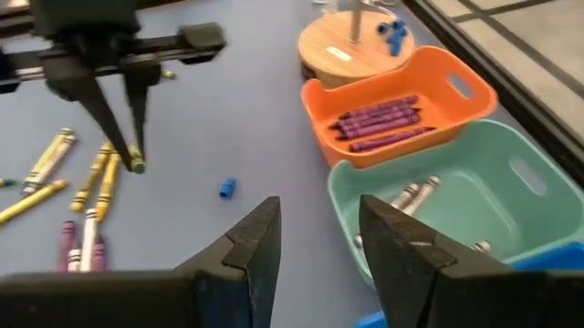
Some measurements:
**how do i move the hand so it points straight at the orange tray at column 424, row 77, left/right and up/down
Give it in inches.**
right 5.2 inches, then up 1.2 inches

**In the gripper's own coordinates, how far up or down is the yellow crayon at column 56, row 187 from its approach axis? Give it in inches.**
down 3.0 inches

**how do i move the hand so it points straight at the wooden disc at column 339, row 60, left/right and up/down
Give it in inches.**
right 1.8 inches, then up 1.8 inches

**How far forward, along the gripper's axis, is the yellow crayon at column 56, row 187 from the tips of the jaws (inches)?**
7.2 inches

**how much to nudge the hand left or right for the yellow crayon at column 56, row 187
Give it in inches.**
left 10.1 inches

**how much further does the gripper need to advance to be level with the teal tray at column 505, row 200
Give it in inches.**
4.8 inches

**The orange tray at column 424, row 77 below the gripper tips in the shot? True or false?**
false

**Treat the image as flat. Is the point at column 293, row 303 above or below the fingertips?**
below

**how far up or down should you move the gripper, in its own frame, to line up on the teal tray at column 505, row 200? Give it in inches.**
down 2.4 inches

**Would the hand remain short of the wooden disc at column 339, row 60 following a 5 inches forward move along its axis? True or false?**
true

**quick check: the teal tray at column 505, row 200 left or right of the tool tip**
right

